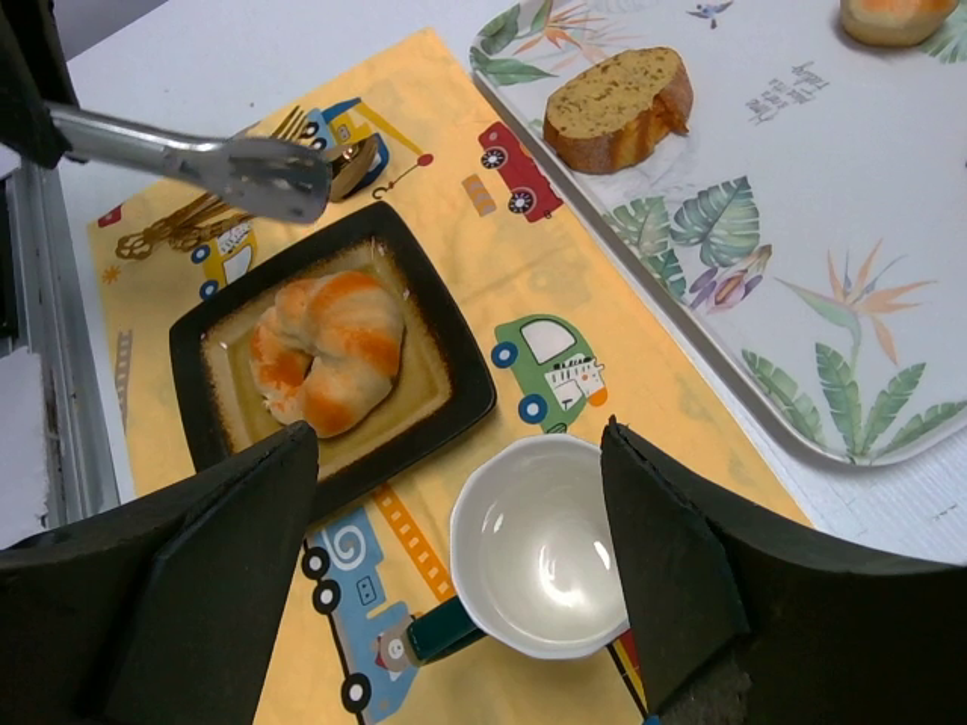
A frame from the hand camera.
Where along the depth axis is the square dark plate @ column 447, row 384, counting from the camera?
Close to 37 centimeters.
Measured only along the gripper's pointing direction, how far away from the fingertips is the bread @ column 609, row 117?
31 centimeters more.
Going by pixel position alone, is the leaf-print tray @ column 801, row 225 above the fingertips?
Yes.
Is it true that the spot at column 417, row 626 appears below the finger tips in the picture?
Yes.
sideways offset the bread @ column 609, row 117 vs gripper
Something like 9 centimeters right.
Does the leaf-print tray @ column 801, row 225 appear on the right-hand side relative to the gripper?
yes
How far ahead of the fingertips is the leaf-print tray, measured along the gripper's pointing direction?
22 centimeters forward.
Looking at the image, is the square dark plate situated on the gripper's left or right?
Left, I think.
